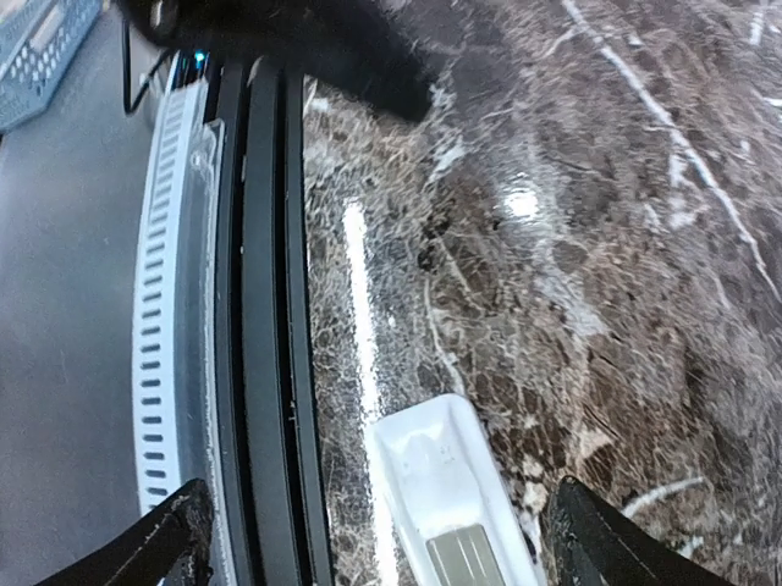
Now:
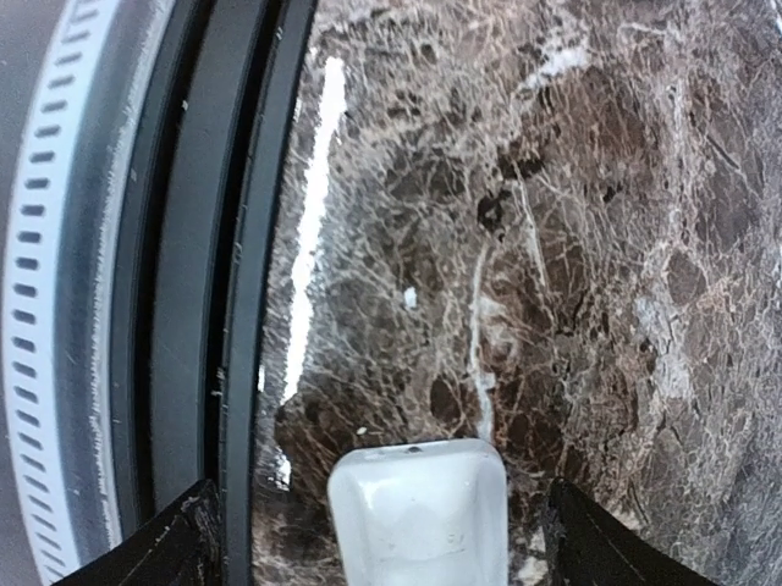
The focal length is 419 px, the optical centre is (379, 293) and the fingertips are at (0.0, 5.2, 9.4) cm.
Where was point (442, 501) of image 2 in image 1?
[431, 429]
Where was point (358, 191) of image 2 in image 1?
[350, 271]
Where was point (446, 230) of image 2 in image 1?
[403, 278]
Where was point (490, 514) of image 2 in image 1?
[467, 435]
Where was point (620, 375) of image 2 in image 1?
[540, 331]
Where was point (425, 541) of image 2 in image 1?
[427, 457]
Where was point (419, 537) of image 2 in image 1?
[423, 455]
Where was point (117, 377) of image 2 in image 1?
[223, 421]
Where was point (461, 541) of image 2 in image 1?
[449, 451]
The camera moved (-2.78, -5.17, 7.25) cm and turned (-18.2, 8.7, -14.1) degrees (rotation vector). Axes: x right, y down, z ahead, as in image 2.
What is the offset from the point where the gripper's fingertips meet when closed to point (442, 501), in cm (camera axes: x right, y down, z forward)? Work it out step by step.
Match in image 1: (431, 429)
Lens distortion: large, but it has little effect on this depth
With the camera's turn undone = (431, 429) rotated by (18.2, -8.7, 14.1) degrees = (349, 293)
Disparity in y = 293 − 501 = -208 px
Pixels from centre = 293 − 293 = 0 px
Depth = (focal length × move down − pixels from centre × move ahead) / disparity = (419 × (-5.17) − 0 × 7.25) / (-208) = (-2166.23 − 0) / (-208) = -2166.23 / (-208) = 10.4 cm
Right of the camera ≈ 1.7 cm
Down from the camera ≈ 5.7 cm
From the fingertips = (right, down, depth) − fingertips = (1.7, 5.7, 10.4) − (0.0, 5.2, 9.4) = (1.7, 0.5, 1.0) cm
Between the fingers? maybe
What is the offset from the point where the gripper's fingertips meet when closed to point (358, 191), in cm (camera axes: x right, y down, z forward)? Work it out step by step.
Match in image 1: (350, 271)
Lens distortion: small
With the camera's turn undone = (350, 271) rotated by (18.2, -8.7, 14.1) degrees = (305, 114)
Disparity in y = 114 − 191 = -77 px
Pixels from centre = 114 − 293 = -179 px
Depth = (focal length × move down − pixels from centre × move ahead) / disparity = (419 × (-5.17) − (-179) × 7.25) / (-77) = (-2166.23 − (-1297.75)) / (-77) = -868.48 / (-77) = 11.3 cm
Right of the camera = (x − centre x) × depth / focal length = (358 − 379) × 11.3 / 419 = -0.6 cm
Down from the camera = (y − centre y) × depth / focal length = (191 − 293) × 11.3 / 419 = -2.8 cm
From the fingertips = (right, down, depth) − fingertips = (-0.6, -2.8, 11.3) − (0.0, 5.2, 9.4) = (-0.6, -8.0, 1.9) cm
Between the fingers? no
